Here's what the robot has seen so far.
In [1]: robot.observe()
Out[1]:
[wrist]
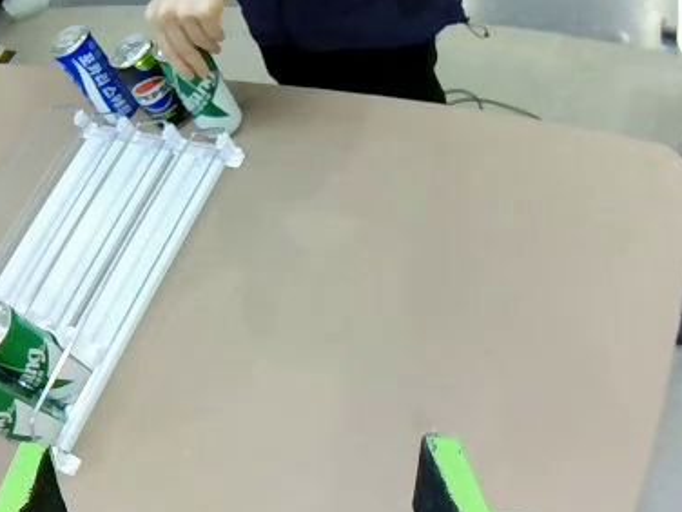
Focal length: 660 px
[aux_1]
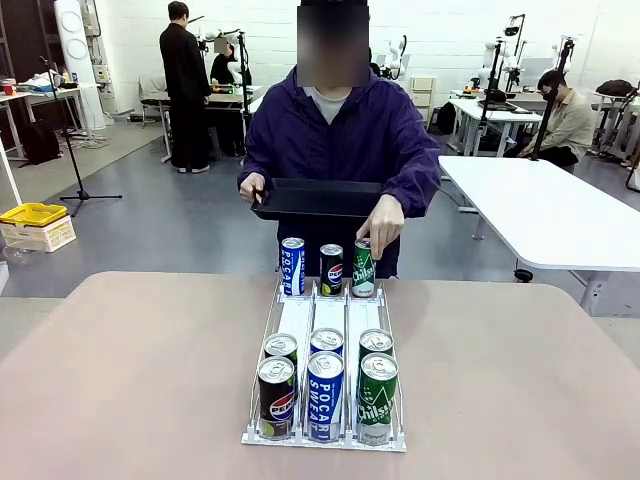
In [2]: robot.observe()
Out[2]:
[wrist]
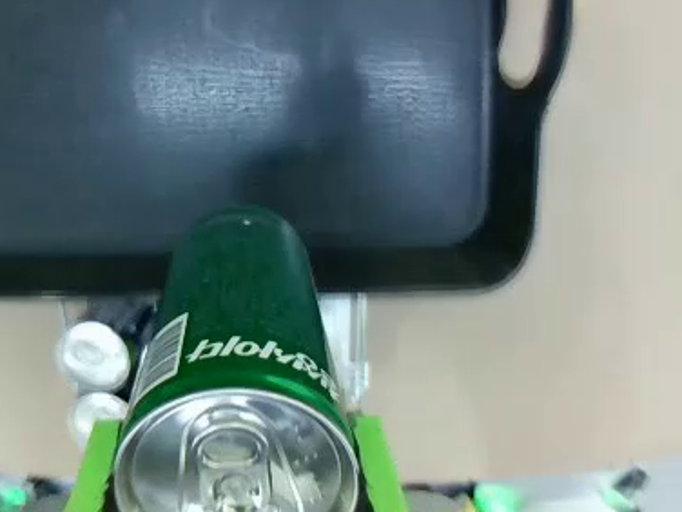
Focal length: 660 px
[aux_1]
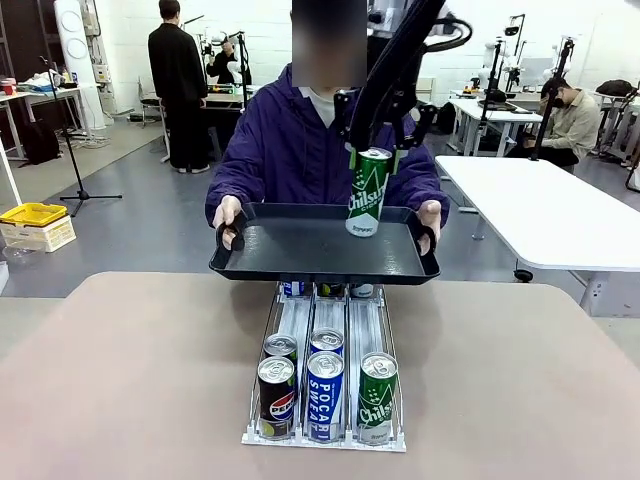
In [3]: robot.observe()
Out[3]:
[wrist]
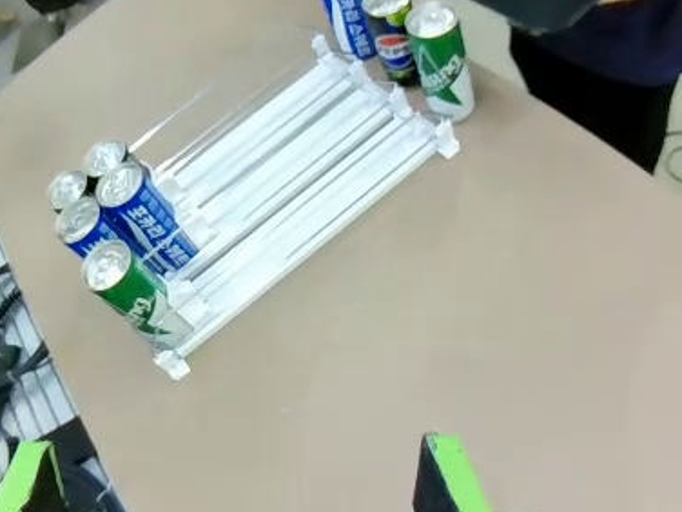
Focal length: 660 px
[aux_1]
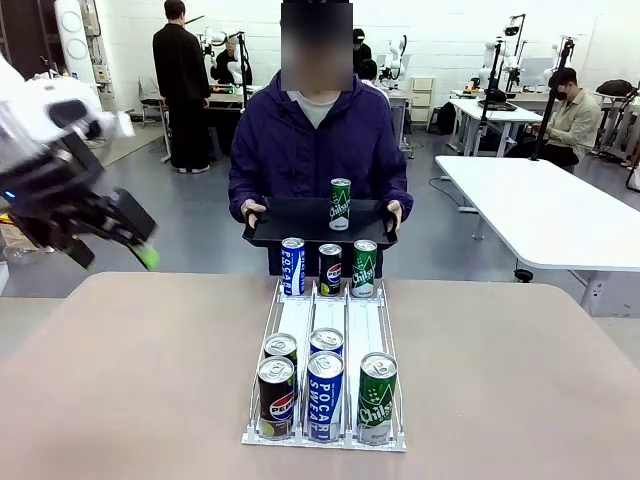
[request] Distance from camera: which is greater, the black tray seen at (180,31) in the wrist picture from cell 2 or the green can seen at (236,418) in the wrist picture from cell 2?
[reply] black tray
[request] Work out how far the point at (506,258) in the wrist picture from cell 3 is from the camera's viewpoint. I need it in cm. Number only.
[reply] 60.7
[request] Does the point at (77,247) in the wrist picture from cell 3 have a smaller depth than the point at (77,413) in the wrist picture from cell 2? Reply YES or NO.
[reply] NO.
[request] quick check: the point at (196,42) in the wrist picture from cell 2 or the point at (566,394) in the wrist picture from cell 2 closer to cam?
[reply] point at (196,42) in the wrist picture from cell 2
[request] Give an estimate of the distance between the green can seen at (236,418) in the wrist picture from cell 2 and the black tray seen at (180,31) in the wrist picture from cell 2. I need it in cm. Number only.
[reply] 23.9
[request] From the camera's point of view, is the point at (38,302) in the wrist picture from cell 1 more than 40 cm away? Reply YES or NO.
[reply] YES.
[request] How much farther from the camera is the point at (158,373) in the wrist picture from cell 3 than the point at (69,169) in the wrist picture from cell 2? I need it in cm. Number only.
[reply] 32.8
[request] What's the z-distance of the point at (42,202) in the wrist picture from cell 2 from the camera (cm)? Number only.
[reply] 32.7
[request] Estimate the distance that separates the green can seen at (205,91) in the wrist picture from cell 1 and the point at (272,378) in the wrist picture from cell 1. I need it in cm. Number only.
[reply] 30.4
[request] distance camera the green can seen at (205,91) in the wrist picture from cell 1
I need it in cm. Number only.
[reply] 65.9
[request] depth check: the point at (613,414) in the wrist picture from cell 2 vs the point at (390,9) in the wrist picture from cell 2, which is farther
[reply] point at (613,414) in the wrist picture from cell 2
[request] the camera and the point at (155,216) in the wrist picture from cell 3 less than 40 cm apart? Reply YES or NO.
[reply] NO.
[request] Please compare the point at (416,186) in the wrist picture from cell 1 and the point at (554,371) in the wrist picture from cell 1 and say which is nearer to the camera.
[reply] point at (554,371) in the wrist picture from cell 1
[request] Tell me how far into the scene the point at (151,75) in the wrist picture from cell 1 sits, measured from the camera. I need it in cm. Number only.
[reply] 67.4
